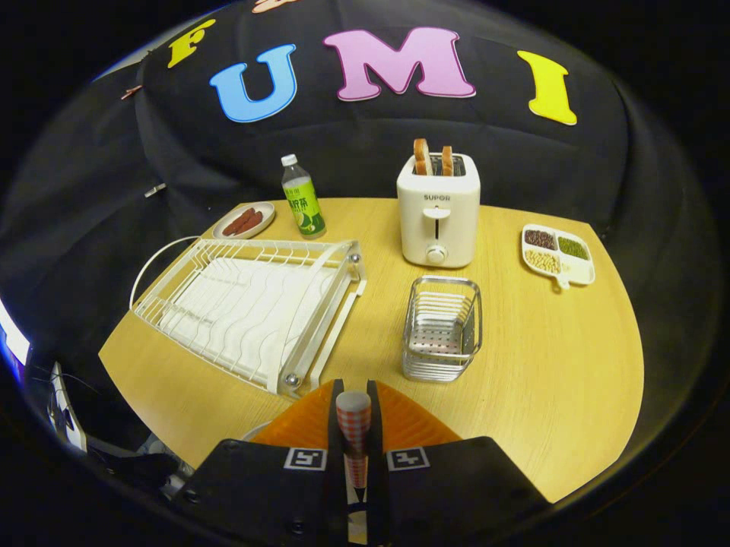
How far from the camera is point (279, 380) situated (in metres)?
0.204

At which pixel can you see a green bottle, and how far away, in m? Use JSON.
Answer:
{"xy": [302, 197], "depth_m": 0.460}

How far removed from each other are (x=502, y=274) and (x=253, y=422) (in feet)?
1.482

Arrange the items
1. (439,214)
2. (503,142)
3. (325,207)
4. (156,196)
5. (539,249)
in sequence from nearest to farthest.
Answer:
(439,214), (539,249), (503,142), (325,207), (156,196)

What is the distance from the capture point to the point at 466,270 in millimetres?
398

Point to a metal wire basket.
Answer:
(442, 327)

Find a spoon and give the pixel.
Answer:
(354, 415)

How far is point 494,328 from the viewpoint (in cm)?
30.0

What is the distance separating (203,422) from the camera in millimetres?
233

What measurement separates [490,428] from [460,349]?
0.124 metres

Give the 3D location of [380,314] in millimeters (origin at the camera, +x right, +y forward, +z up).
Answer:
(22, 351, -68)

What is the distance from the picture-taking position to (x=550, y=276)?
348mm

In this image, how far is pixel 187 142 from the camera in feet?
2.134

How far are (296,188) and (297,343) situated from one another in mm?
345

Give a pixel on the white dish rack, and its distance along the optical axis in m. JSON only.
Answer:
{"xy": [250, 305], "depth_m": 0.398}

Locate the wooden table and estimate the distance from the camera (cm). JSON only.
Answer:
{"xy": [550, 365], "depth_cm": 23.4}

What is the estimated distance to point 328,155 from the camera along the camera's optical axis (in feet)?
2.099

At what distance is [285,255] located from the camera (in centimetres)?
50.1

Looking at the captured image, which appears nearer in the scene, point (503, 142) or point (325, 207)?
point (503, 142)

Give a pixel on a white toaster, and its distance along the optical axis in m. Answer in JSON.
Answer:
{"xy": [438, 209], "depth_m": 0.323}

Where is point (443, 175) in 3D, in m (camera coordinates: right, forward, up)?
(0.123, 0.349, 0.176)

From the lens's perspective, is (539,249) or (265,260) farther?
(265,260)

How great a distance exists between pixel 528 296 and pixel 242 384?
0.452 m
